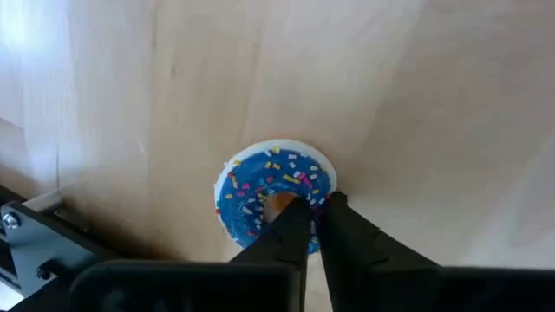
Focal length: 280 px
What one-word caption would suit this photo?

Donut

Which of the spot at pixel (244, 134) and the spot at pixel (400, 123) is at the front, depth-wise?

the spot at pixel (400, 123)

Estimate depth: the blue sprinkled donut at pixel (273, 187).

about 10.3 cm

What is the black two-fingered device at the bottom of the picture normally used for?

It is used for gripping and picking up objects.

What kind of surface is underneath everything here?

It is a smooth, light-colored surface that looks like wood.

